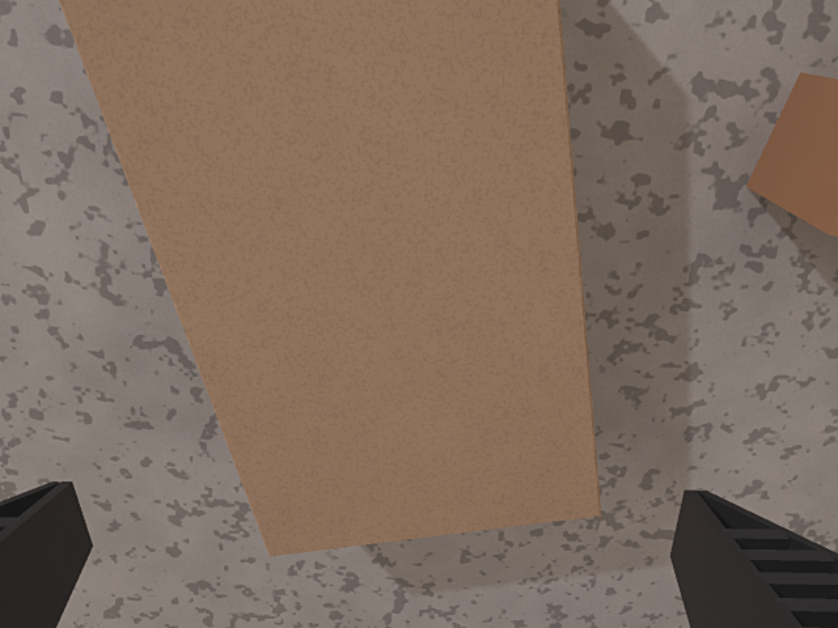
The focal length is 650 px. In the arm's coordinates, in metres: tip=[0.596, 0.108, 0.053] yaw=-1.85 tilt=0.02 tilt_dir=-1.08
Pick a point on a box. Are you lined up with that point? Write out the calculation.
Box: at (365, 251)
Spot straight below the gripper: (402, 274)
Error right in the image ≈ -0.010 m
Error up in the image ≈ 0.006 m
Image right, in the arm's axes = (cos(yaw), sin(yaw)) = (cos(-1.85), sin(-1.85)) = (-0.276, -0.961)
Image up, in the arm's axes = (-sin(yaw), cos(yaw)) = (0.961, -0.276)
Move = error right · image right + error up · image up = -0.010 · (-0.276, -0.961) + 0.006 · (0.961, -0.276) = (0.009, 0.008) m
Target = tip + move = (0.596, 0.108) + (0.009, 0.008) = (0.605, 0.116) m
Length of the move = √(0.009² + 0.008²) = 0.012 m
Lined up (within 0.02 m)? 0.012 < 0.02, so yes
